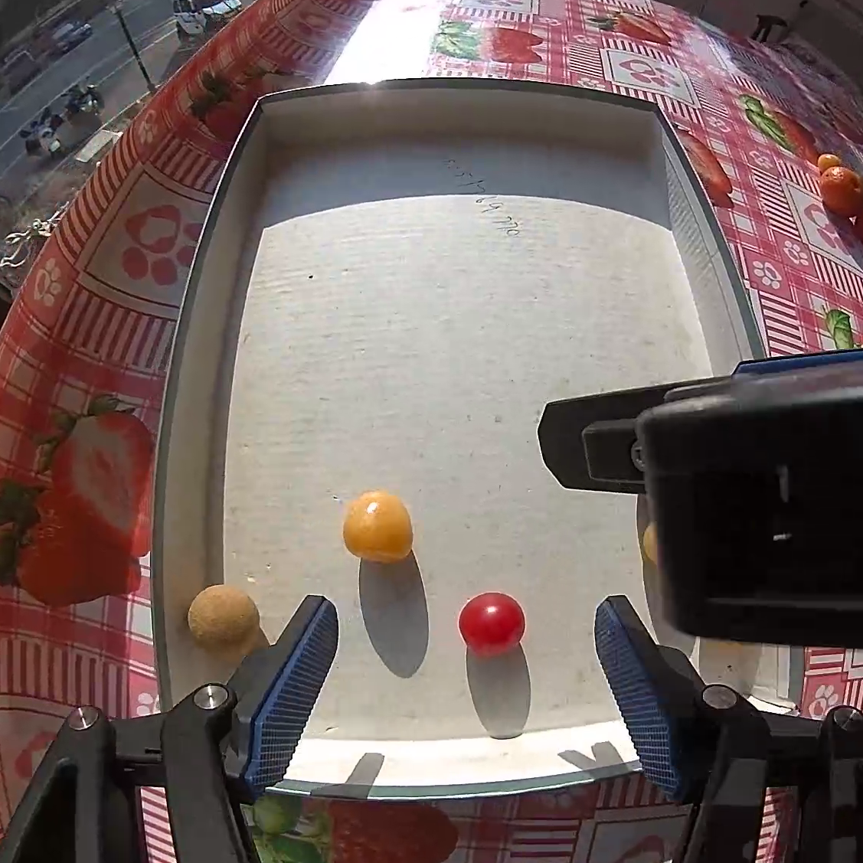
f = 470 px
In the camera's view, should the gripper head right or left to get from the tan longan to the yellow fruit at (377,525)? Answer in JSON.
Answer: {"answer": "right"}
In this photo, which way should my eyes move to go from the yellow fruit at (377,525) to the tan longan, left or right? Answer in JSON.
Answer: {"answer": "left"}
